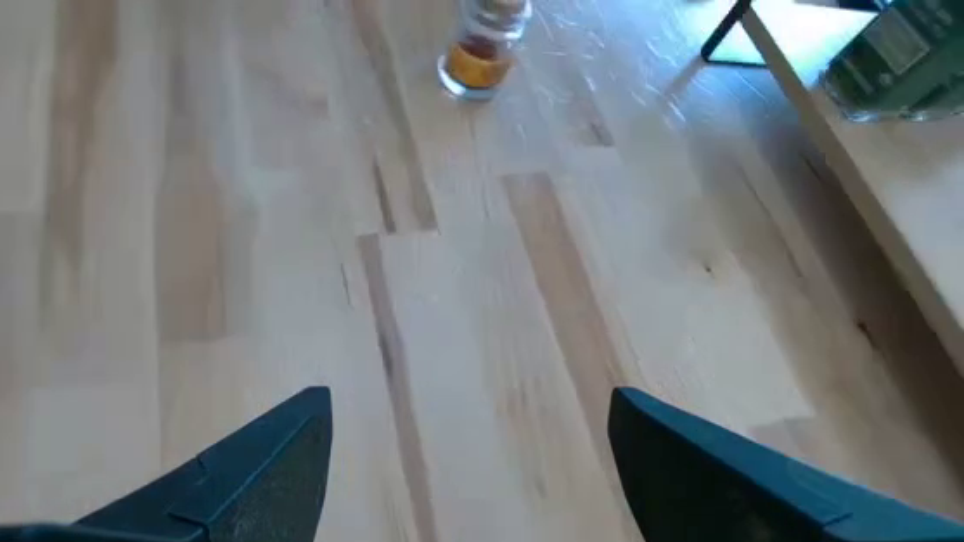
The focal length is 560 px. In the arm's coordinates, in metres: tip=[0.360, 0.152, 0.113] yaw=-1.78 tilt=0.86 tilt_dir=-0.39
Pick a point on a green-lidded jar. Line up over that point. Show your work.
Green-lidded jar: at (897, 70)
Going straight down, the gripper lands at: (381, 511)
Error right in the image ≈ 0.272 m
Error up in the image ≈ 0.236 m
Image right, in the arm's axes = (cos(yaw), sin(yaw)) = (cos(-1.78), sin(-1.78)) = (-0.208, -0.978)
Image up, in the arm's axes = (-sin(yaw), cos(yaw)) = (0.978, -0.208)
Move = error right * image right + error up * image up = 0.272 * (-0.208, -0.978) + 0.236 * (0.978, -0.208) = (0.174, -0.315) m
Goal = tip + move = (0.360, 0.152) + (0.174, -0.315) = (0.534, -0.163) m
Length of the move = sqrt(0.174^2 + (-0.315)^2) = 0.360 m
Lined up before moving (within 0.02 m)? 0.360 >= 0.02, so no
